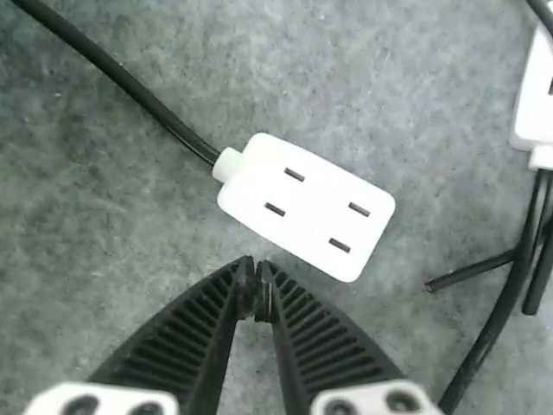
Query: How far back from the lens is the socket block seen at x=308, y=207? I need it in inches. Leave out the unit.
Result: 5.1
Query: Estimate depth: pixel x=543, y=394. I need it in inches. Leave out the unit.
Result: 5.8
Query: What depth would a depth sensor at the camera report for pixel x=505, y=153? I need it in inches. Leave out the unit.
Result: 5.9
